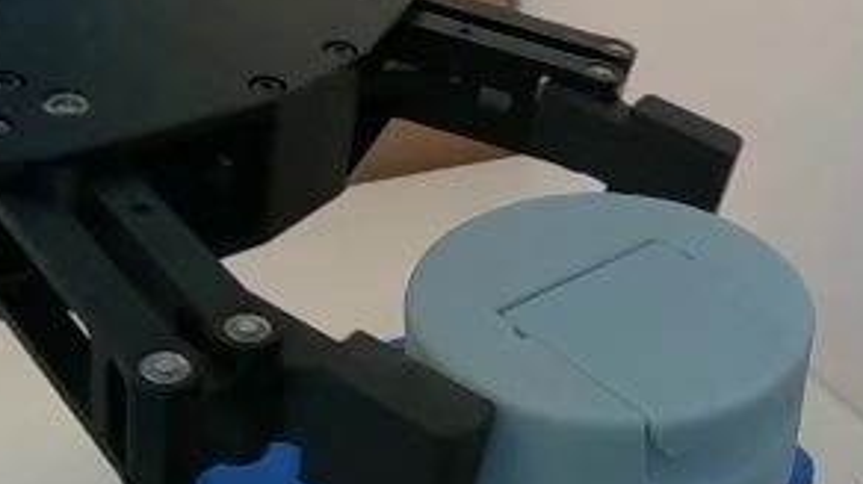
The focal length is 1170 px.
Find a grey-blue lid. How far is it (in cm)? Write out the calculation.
Position in the image: (630, 332)
Edge pixels: (411, 351), (800, 407)
Size in pixels = sqrt((800 - 411)**2 + (407 - 351)**2) = 393 px
Real size ~ 4.3 cm
Distance = focal length * real size / size in pixels = 1170 * 4.3 / 393 = 12.8 cm
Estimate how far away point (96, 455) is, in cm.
59.0
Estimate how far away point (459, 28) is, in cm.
19.6
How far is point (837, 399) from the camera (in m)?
0.635
